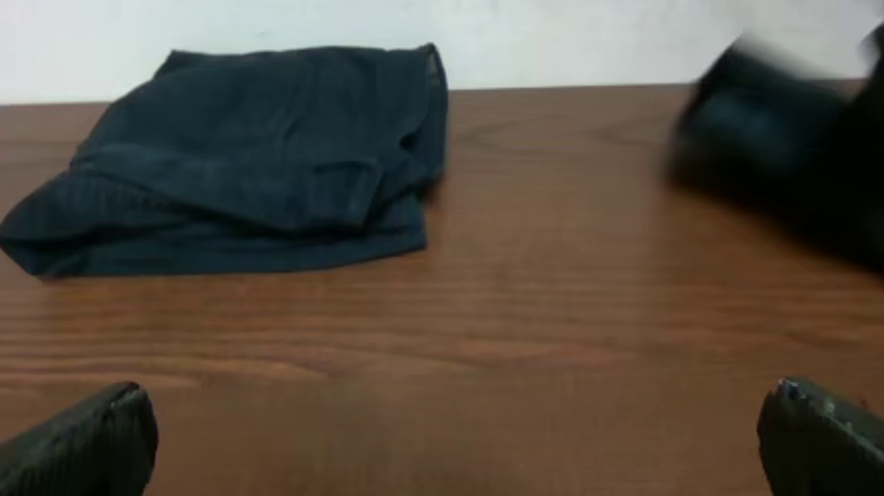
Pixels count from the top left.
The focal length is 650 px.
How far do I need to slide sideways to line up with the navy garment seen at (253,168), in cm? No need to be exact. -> Roughly 12 cm to the left.
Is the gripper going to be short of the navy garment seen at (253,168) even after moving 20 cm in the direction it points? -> yes
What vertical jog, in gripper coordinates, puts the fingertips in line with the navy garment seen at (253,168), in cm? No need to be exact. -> It's 9 cm down in the gripper's frame.
